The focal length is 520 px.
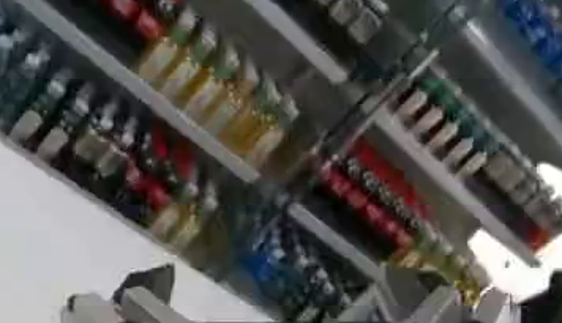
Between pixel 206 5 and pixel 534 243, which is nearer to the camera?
pixel 206 5

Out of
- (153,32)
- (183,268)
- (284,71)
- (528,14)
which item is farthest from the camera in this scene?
(284,71)

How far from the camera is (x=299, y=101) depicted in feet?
4.781

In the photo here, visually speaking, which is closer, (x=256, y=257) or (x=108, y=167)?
(x=108, y=167)

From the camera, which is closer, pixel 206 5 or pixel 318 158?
pixel 318 158

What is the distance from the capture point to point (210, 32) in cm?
135.6

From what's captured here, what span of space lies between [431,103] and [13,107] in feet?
3.699

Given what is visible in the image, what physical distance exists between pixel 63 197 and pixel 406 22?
3.489 ft

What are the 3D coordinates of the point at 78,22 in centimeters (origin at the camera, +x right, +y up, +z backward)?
(-47.8, 32.6, -118.9)

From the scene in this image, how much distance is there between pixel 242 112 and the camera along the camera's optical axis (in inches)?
54.43

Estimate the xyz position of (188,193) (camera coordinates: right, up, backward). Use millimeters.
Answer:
(-255, -85, -1417)

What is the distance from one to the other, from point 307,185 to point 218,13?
24.31 inches

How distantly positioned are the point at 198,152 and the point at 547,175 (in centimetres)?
149.4

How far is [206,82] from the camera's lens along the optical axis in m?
1.327

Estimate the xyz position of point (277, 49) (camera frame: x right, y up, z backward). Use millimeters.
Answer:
(-16, 358, -1656)

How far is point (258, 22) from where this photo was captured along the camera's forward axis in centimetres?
160.2

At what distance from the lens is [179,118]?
131.6 centimetres

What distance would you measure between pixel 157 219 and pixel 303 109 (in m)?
0.504

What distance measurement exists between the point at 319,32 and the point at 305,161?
357mm

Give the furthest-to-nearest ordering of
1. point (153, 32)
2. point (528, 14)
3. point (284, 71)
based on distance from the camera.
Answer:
point (284, 71) → point (528, 14) → point (153, 32)

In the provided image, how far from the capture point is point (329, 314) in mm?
1669

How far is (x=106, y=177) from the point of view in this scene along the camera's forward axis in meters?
1.347

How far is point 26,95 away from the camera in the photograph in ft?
4.065
